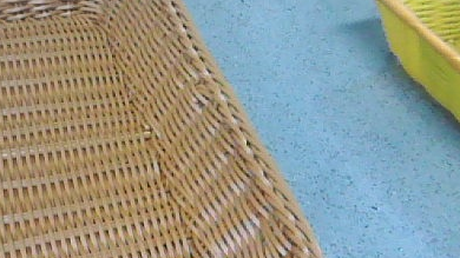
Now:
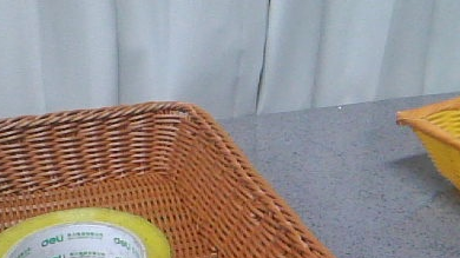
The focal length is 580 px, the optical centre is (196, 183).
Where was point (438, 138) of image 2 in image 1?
[400, 16]
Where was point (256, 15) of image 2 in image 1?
out of view
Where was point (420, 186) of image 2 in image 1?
[368, 60]
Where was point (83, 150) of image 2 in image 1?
out of view
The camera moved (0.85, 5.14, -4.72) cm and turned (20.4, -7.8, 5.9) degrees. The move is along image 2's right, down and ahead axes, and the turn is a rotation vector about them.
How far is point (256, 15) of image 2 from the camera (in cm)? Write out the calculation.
In image 1: out of view, so can't triangulate
Depth by eye ≈ 62.3 cm
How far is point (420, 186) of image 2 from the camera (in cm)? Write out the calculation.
In image 1: (368, 60)
Lens distortion: small
Corrected for the turn = (368, 60) rotated by (-20.4, 7.8, -5.9) degrees = (451, 246)
Disparity in y = 246 - 186 = 60 px
Pixels from centre = 246 - 183 = 63 px
Depth = (focal length × move down - pixels from centre × move ahead) / disparity = (580 × 5.14 - 63 × (-4.72)) / 60 = (2981.2 - (-297.36)) / 60 = 3278.56 / 60 = 54.6 cm
